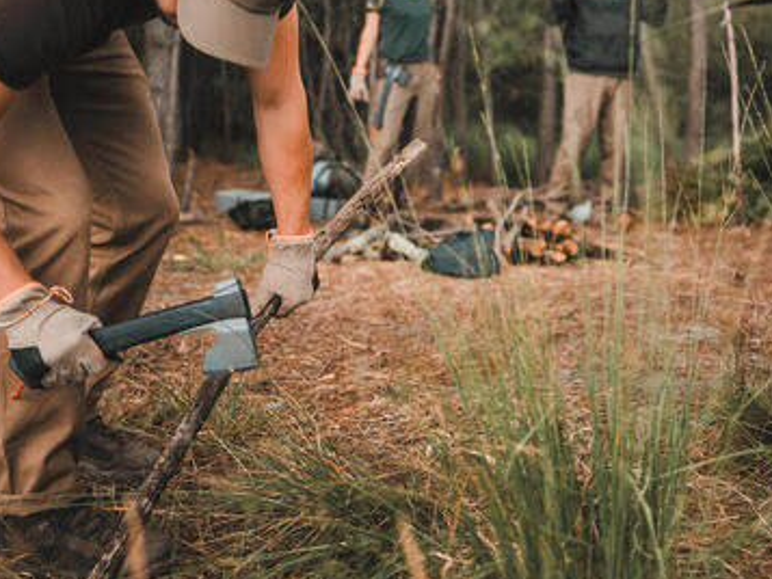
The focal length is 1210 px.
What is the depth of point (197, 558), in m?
1.801
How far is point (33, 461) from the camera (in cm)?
180.4
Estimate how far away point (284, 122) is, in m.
1.954
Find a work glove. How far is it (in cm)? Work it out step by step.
Location: (48, 338)
Edge pixels: (5, 297), (91, 376)
Size in pixels = √((91 - 5)² + (376 - 297)²) = 117 px
Real size ≈ 15.5 cm
Distance from the camera = focal length × real size / size in pixels = 1210 × 15.5 / 117 = 160.3 cm
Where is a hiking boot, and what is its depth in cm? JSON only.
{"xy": [68, 541], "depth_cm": 180.1}
